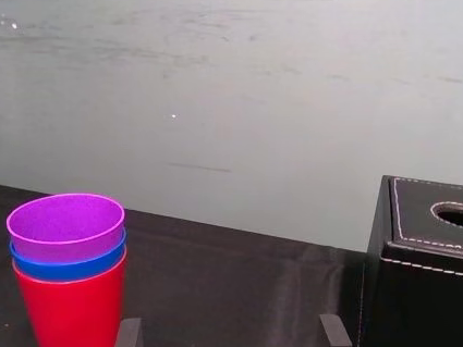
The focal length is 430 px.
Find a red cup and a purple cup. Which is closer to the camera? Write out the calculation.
Red cup: pixel (73, 314), depth ≈ 23.1 cm
Purple cup: pixel (59, 227), depth ≈ 26.9 cm
Depths: 23.1 < 26.9
Closer to the camera: red cup
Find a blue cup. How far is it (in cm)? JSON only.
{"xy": [81, 269], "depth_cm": 22.0}
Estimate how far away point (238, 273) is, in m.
0.383
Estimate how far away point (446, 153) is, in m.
0.635
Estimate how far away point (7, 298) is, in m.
0.338
